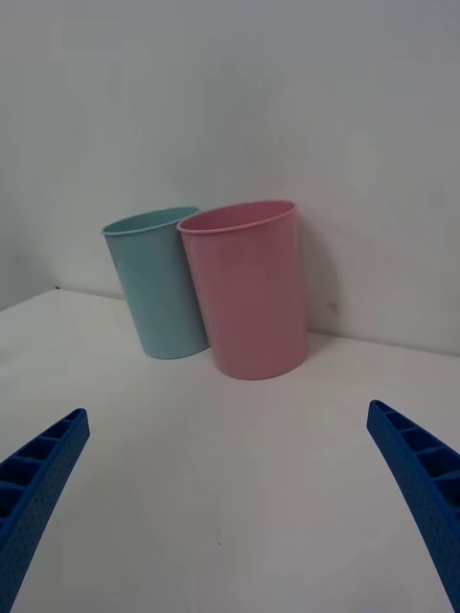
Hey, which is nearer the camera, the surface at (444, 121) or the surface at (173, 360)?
The surface at (444, 121)
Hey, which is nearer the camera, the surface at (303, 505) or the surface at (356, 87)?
The surface at (303, 505)
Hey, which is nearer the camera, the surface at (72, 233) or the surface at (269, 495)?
The surface at (269, 495)
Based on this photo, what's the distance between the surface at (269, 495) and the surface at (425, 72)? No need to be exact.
46 centimeters
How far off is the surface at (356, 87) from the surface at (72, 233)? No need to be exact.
75 centimeters
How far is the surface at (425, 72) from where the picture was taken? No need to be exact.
39 centimeters
